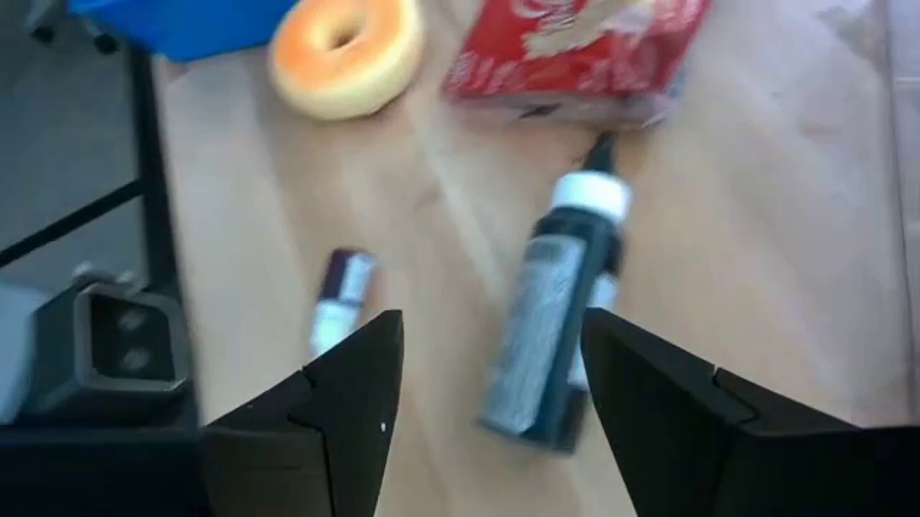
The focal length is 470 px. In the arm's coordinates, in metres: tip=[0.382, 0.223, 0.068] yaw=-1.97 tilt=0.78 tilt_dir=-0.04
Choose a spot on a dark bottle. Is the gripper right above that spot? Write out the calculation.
Dark bottle: pixel (554, 338)
Spot straight below the gripper: (536, 363)
Gap right in the image ≈ 0.005 m
Gap up in the image ≈ 0.008 m
Image right, in the arm's axes = (cos(yaw), sin(yaw)) = (cos(-1.97), sin(-1.97)) = (-0.389, -0.921)
Image up, in the arm's axes = (-sin(yaw), cos(yaw)) = (0.921, -0.389)
Move = gap right × image right + gap up × image up = 0.005 × (-0.389, -0.921) + 0.008 × (0.921, -0.389) = (0.005, -0.008) m
New position = tip + move = (0.382, 0.223) + (0.005, -0.008) = (0.387, 0.215) m
Distance to move = √(0.005² + (-0.008)²) = 0.009 m
Lined up (within 0.02 m)? 0.009 < 0.02, so yes
